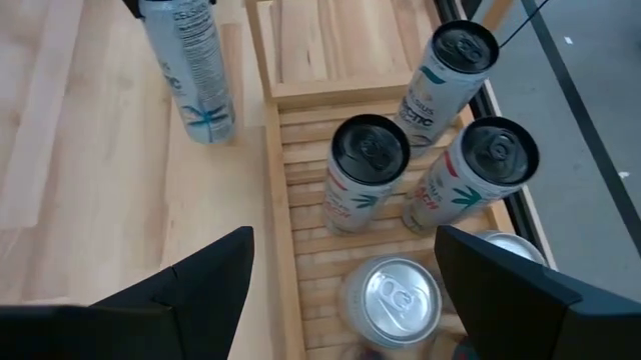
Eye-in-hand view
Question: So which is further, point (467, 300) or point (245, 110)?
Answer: Point (245, 110).

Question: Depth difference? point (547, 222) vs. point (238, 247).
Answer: 1110 mm.

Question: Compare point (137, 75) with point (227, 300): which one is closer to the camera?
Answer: Point (227, 300).

